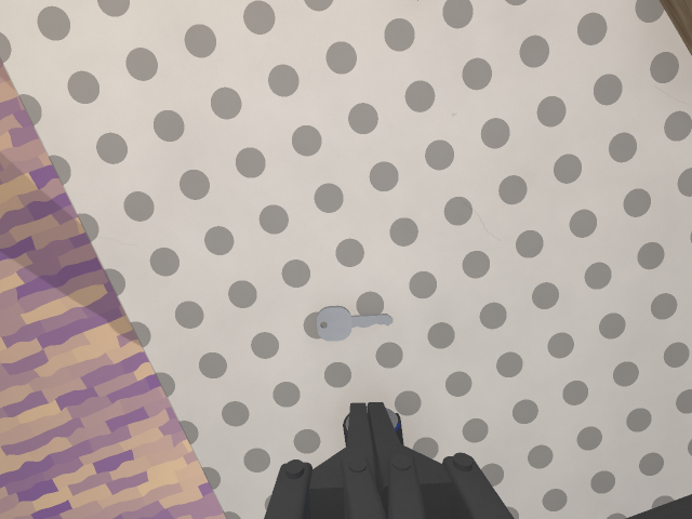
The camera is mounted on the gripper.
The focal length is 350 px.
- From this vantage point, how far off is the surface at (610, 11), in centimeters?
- Estimated at 18.7 cm.
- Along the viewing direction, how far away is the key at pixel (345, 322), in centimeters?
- Around 20.1 cm.
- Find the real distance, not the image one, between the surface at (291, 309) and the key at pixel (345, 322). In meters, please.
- roughly 0.033 m
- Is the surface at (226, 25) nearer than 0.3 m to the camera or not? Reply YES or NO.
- YES
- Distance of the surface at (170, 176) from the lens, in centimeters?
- Maybe 19.0 cm.
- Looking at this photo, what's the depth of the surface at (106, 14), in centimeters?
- Estimated at 17.9 cm.
